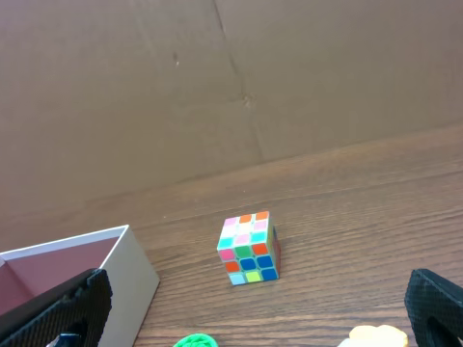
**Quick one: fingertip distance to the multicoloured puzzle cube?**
Distance is 9.4 inches.

